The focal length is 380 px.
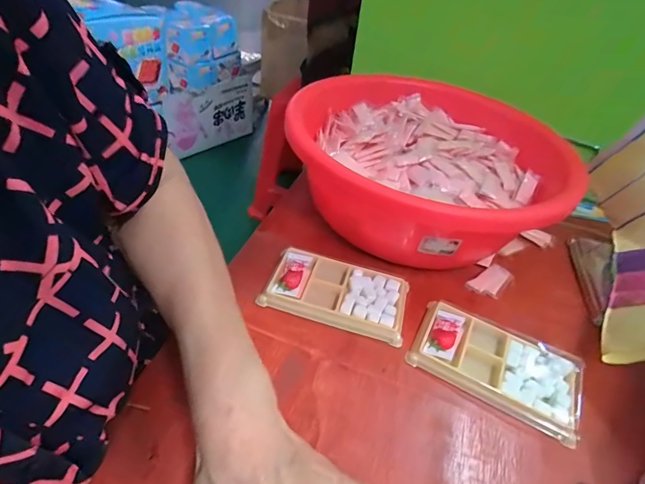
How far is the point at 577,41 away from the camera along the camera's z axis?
0.307m

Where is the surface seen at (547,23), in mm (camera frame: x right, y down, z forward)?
(163, -159, 274)

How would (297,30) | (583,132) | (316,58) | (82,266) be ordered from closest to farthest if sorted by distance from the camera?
(82,266), (583,132), (316,58), (297,30)

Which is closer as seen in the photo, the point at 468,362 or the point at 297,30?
the point at 468,362

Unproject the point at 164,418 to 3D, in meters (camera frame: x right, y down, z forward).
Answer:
(-0.116, 0.129, 0.277)

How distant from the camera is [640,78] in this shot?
0.376 metres

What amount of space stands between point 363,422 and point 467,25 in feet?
1.096

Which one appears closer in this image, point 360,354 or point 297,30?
point 360,354

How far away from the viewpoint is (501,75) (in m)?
0.415

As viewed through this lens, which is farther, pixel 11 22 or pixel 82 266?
pixel 82 266

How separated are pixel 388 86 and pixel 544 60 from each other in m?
0.207

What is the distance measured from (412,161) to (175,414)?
0.347 metres

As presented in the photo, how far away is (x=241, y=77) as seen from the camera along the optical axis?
178.4 centimetres

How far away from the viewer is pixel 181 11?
1686 millimetres

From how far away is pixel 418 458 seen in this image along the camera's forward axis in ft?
0.896

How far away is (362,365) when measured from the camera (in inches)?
12.85

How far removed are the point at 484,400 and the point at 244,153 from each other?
1756 millimetres

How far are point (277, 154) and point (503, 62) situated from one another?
3.641 ft

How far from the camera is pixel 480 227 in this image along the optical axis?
0.307 m

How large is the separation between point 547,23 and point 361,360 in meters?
0.298

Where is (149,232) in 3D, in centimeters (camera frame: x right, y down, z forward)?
(-12.8, -0.7, 28.0)

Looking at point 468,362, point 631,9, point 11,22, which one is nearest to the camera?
point 11,22

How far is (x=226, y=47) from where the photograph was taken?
1.687 m
